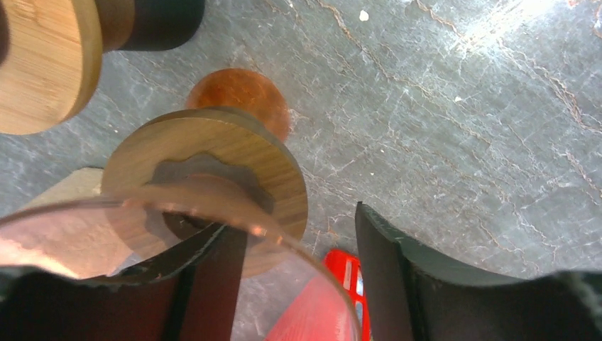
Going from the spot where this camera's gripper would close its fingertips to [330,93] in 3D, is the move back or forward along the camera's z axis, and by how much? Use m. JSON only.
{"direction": "forward", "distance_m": 0.108}

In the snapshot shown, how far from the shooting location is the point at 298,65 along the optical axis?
25.0 centimetres

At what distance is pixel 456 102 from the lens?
0.800ft

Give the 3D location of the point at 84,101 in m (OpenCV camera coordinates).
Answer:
(-0.102, -0.032, 0.140)

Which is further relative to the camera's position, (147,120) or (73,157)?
(73,157)

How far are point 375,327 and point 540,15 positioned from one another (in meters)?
0.23

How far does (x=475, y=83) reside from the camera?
0.23 m

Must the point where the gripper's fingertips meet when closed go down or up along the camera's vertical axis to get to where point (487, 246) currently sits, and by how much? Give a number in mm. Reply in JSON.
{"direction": "down", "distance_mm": 59}

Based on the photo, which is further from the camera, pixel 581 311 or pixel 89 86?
pixel 89 86

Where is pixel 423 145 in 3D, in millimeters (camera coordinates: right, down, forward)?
(103, -22, 268)

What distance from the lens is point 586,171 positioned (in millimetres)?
255

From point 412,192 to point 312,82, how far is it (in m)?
0.14

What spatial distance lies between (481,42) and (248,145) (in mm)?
190

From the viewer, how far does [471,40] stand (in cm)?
21.9

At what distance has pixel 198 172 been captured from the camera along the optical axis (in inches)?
5.58

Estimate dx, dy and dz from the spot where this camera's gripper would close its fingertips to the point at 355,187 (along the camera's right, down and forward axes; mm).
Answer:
(50, -2, 154)

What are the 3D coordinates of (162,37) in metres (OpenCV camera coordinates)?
(-0.104, -0.097, 0.220)

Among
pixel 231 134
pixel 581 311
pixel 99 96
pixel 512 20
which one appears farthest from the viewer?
pixel 99 96

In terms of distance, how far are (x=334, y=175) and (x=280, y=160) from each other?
0.16 meters

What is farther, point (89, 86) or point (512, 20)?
point (512, 20)

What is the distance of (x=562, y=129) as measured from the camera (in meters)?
0.24

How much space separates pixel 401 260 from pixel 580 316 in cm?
4.8

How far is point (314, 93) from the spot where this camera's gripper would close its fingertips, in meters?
0.14

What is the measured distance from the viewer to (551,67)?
220 mm

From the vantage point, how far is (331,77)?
0.822 feet

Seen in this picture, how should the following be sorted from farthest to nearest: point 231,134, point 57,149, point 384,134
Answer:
1. point 57,149
2. point 384,134
3. point 231,134

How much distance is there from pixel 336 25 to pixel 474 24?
9.7 centimetres
